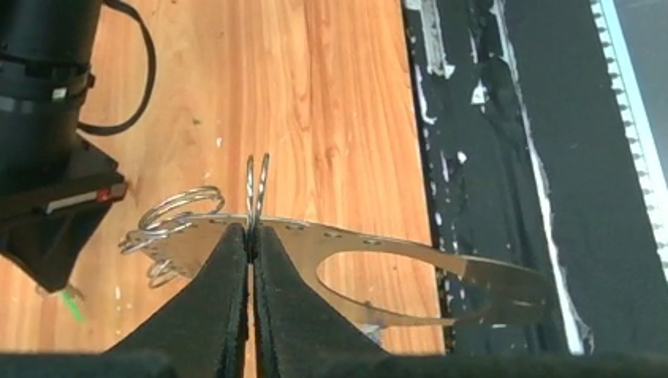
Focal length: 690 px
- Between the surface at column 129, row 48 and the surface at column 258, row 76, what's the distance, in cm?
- 11.8 centimetres or so.
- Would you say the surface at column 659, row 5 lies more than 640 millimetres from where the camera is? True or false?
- false
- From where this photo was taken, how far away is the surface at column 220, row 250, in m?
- Close to 0.124 metres.
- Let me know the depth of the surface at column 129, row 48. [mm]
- 526 millimetres.
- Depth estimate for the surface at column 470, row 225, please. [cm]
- About 42.7 centimetres from the camera.
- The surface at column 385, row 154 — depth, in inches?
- That's 17.8 inches.
